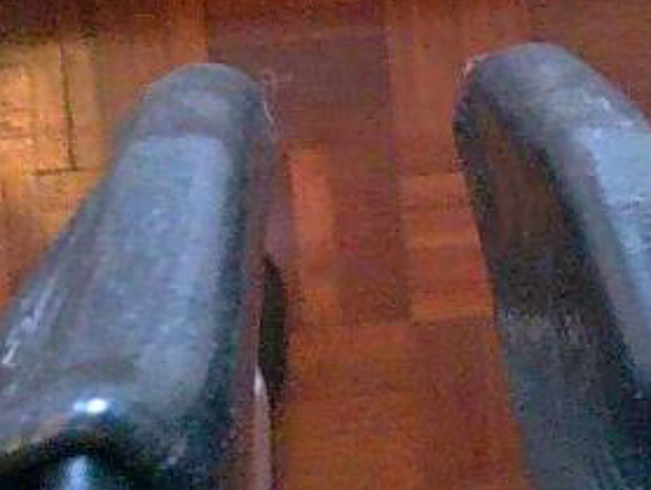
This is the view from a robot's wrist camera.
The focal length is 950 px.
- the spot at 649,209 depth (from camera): 6.5 cm
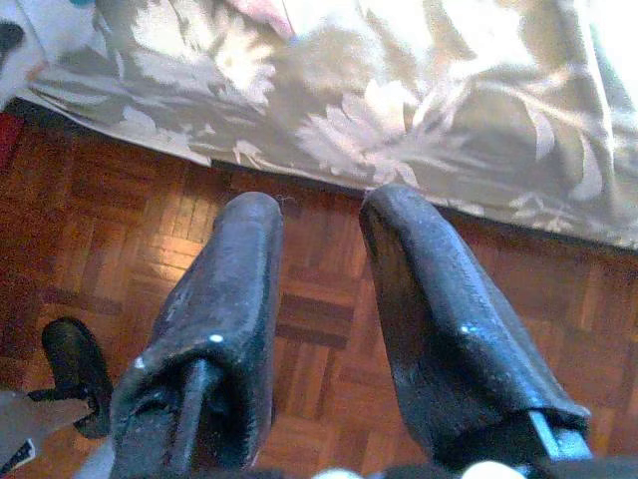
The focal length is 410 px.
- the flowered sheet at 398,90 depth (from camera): 29.7 cm
